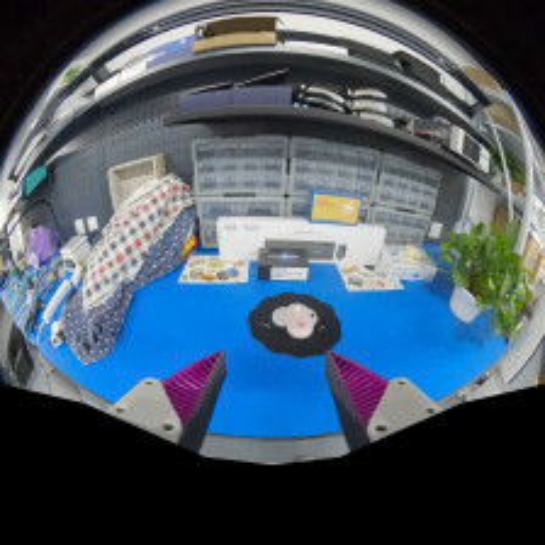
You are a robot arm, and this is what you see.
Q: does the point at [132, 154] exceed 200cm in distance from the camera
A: No.
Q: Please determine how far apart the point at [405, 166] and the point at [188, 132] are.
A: 77.9cm.
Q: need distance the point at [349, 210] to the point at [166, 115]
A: 76.3cm.
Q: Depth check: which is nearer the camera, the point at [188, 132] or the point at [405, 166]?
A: The point at [405, 166].
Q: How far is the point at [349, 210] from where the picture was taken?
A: 58.3cm.
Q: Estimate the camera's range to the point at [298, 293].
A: 57.9cm.
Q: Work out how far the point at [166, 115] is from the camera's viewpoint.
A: 56.8cm.
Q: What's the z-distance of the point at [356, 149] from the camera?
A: 52.5cm.
